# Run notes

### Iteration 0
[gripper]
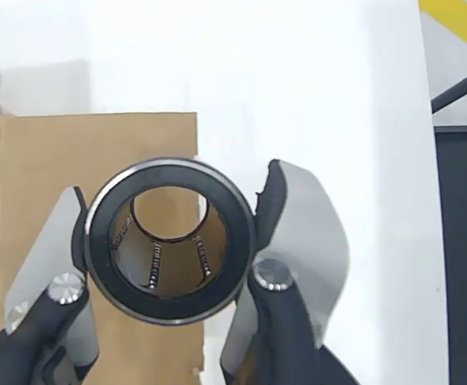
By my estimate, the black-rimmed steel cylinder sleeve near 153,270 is 120 mm from the camera.
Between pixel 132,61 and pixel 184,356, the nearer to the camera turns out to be pixel 184,356.

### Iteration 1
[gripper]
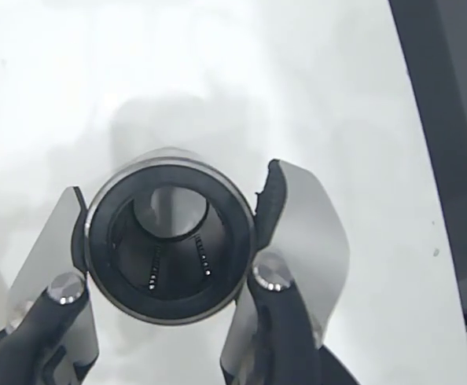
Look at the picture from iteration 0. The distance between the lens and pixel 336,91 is 397 mm.

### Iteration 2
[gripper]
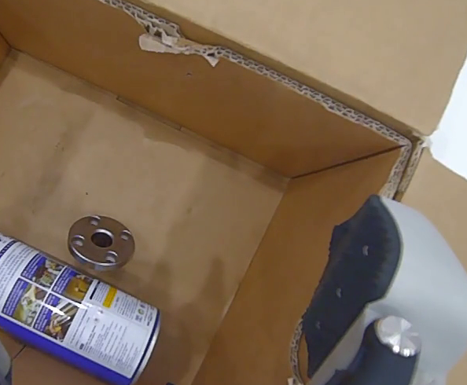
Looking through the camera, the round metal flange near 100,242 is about 307 mm away.
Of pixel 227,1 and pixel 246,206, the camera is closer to pixel 227,1.
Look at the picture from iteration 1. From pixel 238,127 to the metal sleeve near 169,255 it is 76 mm.
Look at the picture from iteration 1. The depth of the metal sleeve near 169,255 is 126 mm.
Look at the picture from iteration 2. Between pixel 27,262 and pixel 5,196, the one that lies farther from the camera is pixel 5,196.
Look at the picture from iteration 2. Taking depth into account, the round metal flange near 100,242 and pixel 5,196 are 97 mm apart.
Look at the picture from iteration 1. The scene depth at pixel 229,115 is 175 mm.
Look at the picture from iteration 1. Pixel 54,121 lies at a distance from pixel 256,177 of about 98 mm.
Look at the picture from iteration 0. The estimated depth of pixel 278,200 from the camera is 109 mm.
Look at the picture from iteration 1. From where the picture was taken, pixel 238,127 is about 177 mm away.
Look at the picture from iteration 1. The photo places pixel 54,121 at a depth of 161 mm.
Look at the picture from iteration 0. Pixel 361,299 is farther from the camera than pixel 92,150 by 170 mm.
